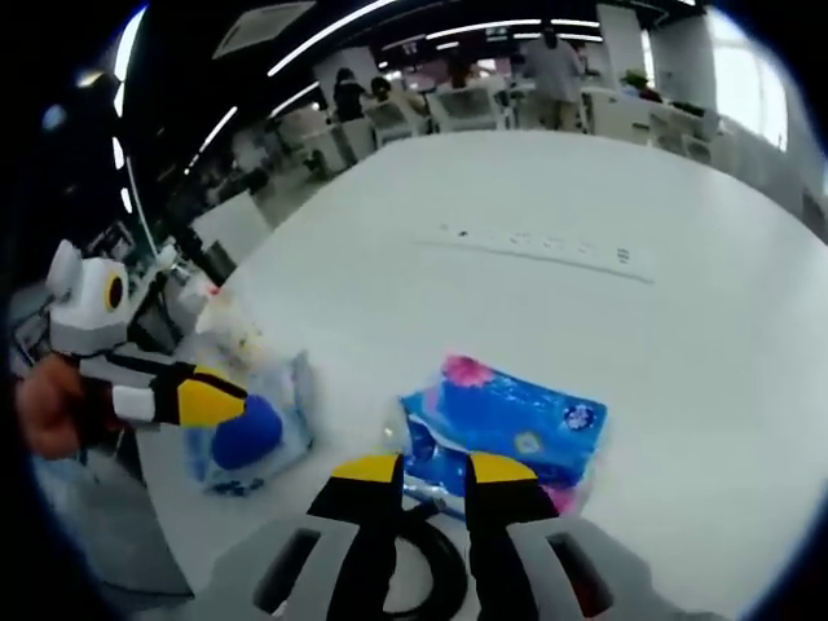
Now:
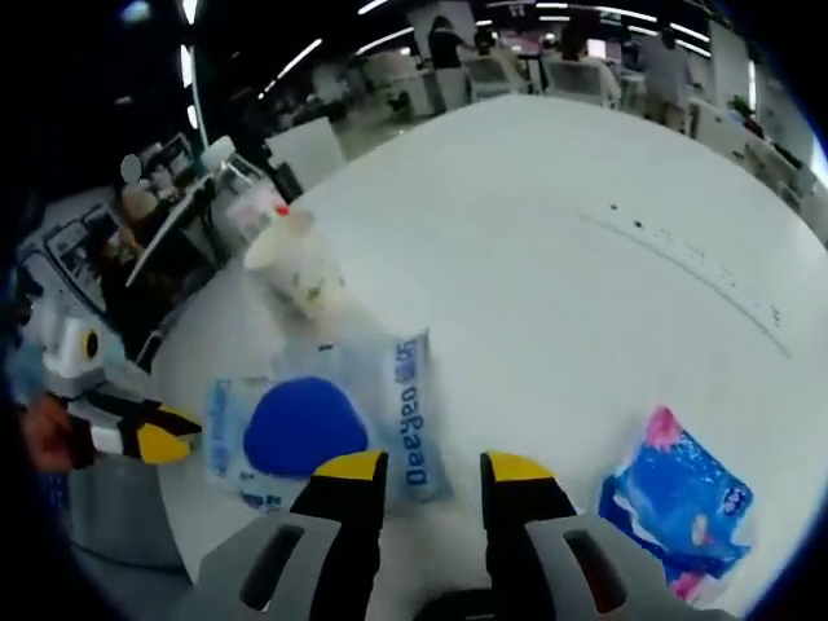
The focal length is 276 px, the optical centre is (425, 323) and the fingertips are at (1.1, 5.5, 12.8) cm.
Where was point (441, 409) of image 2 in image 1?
[319, 398]
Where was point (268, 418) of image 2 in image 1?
[226, 432]
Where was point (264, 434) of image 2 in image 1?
[225, 443]
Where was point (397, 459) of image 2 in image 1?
[297, 432]
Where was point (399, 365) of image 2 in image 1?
[291, 375]
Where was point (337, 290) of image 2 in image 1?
[257, 339]
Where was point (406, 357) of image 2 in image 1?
[294, 369]
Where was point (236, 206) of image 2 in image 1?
[183, 293]
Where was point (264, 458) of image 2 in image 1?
[227, 460]
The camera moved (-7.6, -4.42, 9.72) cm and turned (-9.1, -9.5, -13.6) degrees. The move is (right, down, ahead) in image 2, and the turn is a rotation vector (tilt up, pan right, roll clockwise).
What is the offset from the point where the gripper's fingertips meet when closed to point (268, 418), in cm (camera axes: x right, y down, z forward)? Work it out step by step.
Match in image 1: (226, 432)
Lens distortion: noticeable, but triangulation still works here
Corrected for the turn = (226, 432) rotated by (9.1, 9.5, 13.6) degrees = (281, 339)
Parallax in y = 339 − 418 = -79 px
Pixels from centre = 339 − 323 = 16 px
Depth = (focal length × move down − pixels from centre × move ahead) ÷ parallax = (276 × (-4.42) − 16 × 9.72) ÷ (-79) = (-1219.92 − 155.52) ÷ (-79) = -1375.44 ÷ (-79) = 17.4 cm
Right of the camera ≈ -11.8 cm
Down from the camera ≈ 7.2 cm
From the fingertips = (right, down, depth) − fingertips = (-11.8, 7.2, 17.4) − (1.1, 5.5, 12.8) = (-12.9, 1.7, 4.6) cm
Would the fingertips close on that exact spot? no
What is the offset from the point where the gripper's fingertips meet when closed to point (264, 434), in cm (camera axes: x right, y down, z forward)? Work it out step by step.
Match in image 1: (225, 443)
Lens distortion: noticeable, but triangulation still works here
Corrected for the turn = (225, 443) rotated by (9.1, 9.5, 13.6) degrees = (279, 347)
Parallax in y = 347 − 434 = -87 px
Pixels from centre = 347 − 323 = 24 px
Depth = (focal length × move down − pixels from centre × move ahead) ÷ parallax = (276 × (-4.42) − 24 × 9.72) ÷ (-87) = (-1219.92 − 233.28) ÷ (-87) = -1453.2 ÷ (-87) = 16.7 cm
Right of the camera ≈ -11.9 cm
Down from the camera ≈ 8.2 cm
From the fingertips = (right, down, depth) − fingertips = (-11.9, 8.2, 16.7) − (1.1, 5.5, 12.8) = (-13.0, 2.7, 3.9) cm
Would the fingertips close on that exact spot? no
